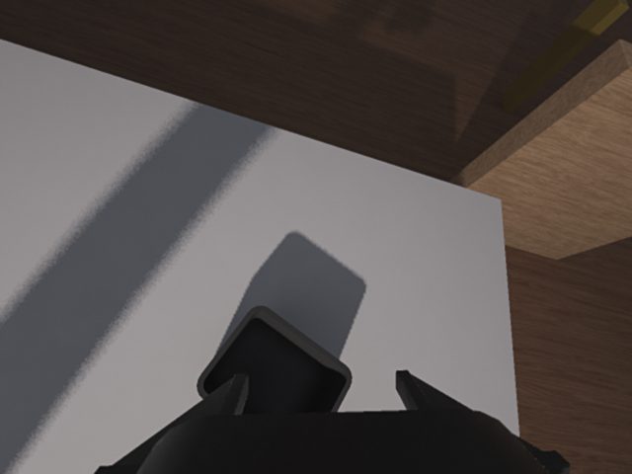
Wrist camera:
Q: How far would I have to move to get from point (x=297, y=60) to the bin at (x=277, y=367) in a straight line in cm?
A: 194 cm
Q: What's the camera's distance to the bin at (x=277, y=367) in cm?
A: 35 cm
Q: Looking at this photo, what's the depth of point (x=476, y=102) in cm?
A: 214 cm
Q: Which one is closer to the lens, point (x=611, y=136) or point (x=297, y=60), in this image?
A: point (x=611, y=136)
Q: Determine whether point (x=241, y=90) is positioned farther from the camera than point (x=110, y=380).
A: yes
